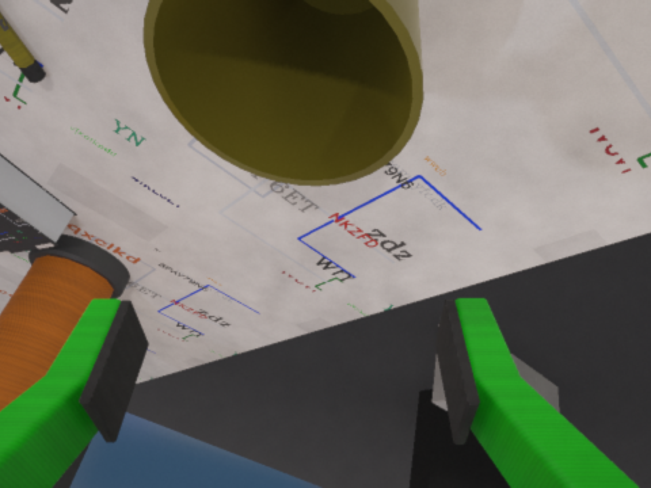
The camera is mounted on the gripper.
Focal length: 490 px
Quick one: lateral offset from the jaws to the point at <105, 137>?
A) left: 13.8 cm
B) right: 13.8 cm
A
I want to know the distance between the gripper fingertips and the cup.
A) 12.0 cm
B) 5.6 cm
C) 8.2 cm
A
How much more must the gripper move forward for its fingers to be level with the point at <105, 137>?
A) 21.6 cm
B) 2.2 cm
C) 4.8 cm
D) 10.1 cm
A
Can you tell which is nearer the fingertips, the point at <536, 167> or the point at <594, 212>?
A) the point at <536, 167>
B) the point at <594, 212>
A
